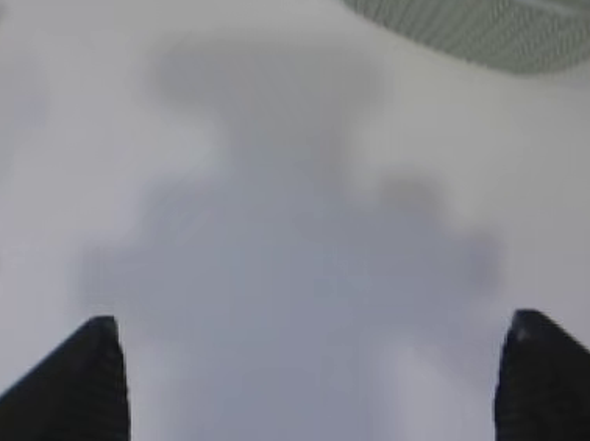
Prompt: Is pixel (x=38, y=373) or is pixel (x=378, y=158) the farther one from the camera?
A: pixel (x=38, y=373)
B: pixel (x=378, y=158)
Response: B

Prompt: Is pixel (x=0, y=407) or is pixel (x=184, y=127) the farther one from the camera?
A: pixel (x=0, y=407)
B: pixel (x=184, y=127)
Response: B

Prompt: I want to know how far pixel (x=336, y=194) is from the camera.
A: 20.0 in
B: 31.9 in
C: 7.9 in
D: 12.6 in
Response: D

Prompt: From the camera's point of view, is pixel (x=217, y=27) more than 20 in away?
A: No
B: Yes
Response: A

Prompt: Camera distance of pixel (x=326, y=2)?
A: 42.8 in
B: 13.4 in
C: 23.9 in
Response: B

